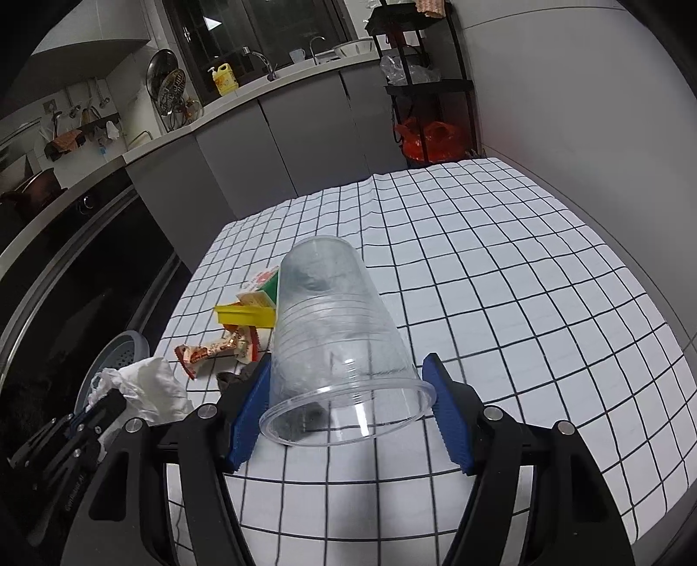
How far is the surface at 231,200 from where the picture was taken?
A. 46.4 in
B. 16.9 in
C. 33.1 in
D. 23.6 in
A
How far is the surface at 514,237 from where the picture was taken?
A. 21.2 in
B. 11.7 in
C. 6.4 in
B
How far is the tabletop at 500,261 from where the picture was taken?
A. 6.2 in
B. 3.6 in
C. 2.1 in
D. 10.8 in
D
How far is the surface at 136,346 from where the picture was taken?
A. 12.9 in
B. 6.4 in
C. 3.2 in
A
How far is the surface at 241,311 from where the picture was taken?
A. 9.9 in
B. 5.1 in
A
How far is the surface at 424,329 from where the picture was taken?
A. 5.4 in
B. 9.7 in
B
